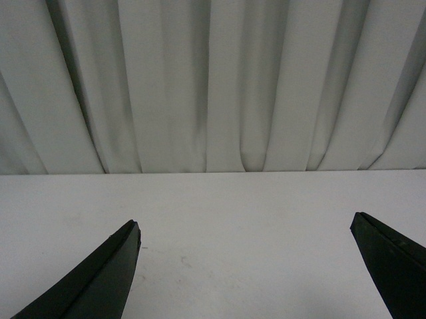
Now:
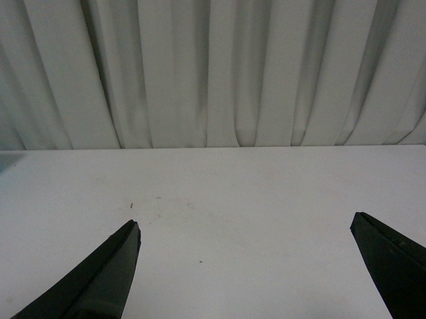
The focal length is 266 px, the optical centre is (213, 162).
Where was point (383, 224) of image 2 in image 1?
on the gripper
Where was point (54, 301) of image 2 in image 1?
on the gripper
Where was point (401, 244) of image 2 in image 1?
on the gripper
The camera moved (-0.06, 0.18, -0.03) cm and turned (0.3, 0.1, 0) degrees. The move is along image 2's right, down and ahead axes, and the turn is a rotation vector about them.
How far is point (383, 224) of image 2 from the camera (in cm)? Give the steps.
Same point in image 1: it moves with the camera, so can't triangulate
Depth ≈ 8.8 cm
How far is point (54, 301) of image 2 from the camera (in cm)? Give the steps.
Same point in image 1: it moves with the camera, so can't triangulate
Depth ≈ 6.3 cm
